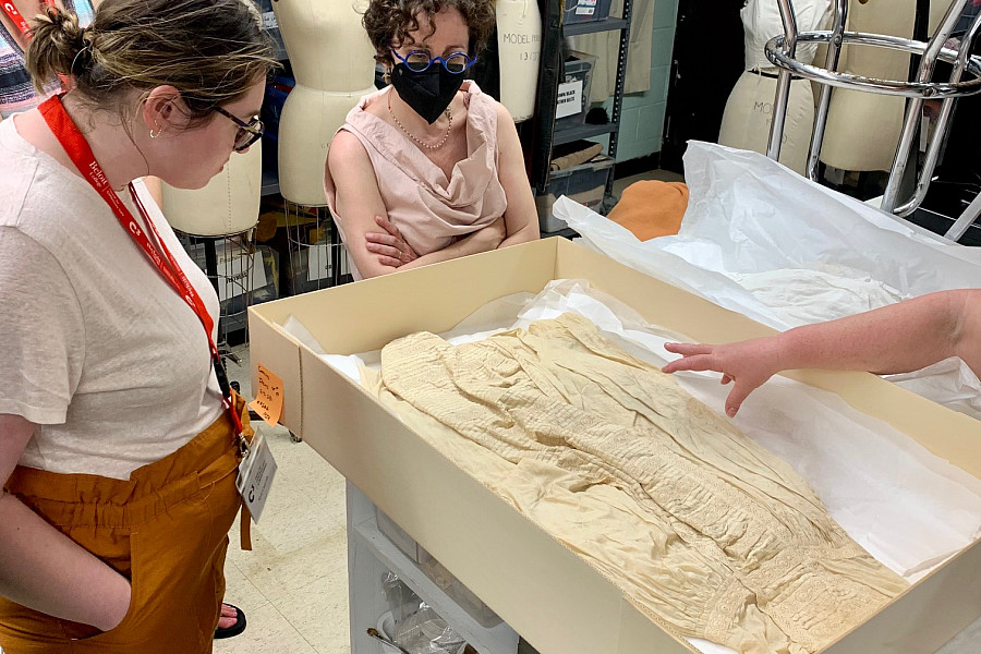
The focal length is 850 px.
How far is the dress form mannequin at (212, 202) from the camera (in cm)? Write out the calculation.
Endpoints: (161, 189), (261, 189)
Physical size ≈ 30.9 cm
Apparent size = 261 − 161 = 100 px
Distance from the camera = focal length × physical size ÷ apparent size = 850 × 30.9 ÷ 100 = 262.6 cm
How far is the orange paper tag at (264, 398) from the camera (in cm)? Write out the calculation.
Endpoints: (258, 364), (273, 426)
Physical size ≈ 10.0 cm
Apparent size = √((273 − 258)² + (426 − 364)²) = 64 px
Distance from the camera = focal length × physical size ÷ apparent size = 850 × 10.0 ÷ 64 = 132.8 cm
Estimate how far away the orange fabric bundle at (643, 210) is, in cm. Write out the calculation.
Endpoints: (610, 210), (686, 210)
Physical size ≈ 23.8 cm
Apparent size = 686 − 610 = 76 px
Distance from the camera = focal length × physical size ÷ apparent size = 850 × 23.8 ÷ 76 = 266.2 cm
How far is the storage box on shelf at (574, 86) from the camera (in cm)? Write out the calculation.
Endpoints: (577, 51), (570, 120)
Physical size ≈ 29.8 cm
Apparent size = √((577 − 570)² + (120 − 51)²) = 69 px
Distance from the camera = focal length × physical size ÷ apparent size = 850 × 29.8 ÷ 69 = 367.1 cm
